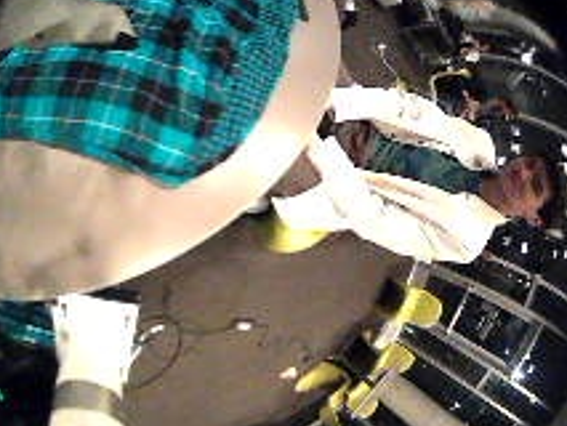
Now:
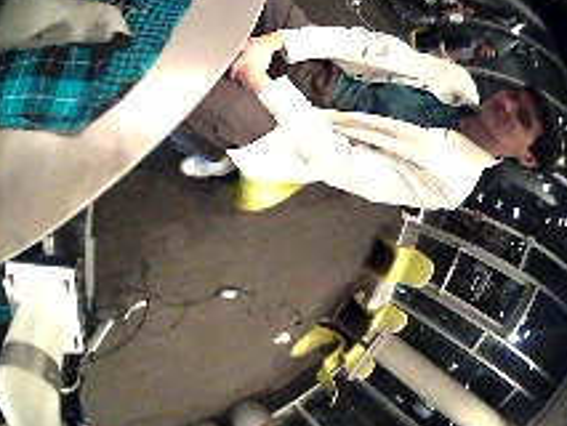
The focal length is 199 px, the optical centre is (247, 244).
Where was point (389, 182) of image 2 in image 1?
[415, 240]
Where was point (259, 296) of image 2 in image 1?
[272, 330]
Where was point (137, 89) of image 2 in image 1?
[238, 152]
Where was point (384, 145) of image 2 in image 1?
[413, 206]
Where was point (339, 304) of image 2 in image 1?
[347, 342]
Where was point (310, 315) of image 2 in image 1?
[317, 351]
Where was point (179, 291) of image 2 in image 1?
[197, 320]
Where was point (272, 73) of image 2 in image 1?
[322, 132]
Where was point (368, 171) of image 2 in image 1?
[397, 229]
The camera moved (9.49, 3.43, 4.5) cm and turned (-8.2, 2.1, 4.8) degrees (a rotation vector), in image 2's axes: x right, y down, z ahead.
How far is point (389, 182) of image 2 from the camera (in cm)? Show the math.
Same point in image 1: (415, 240)
Lens distortion: too large to triangulate
Depth by eye ~ 41.6 cm
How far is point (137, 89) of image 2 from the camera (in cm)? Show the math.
Same point in image 1: (238, 152)
Lens distortion: too large to triangulate
Depth by eye ~ 17.2 cm
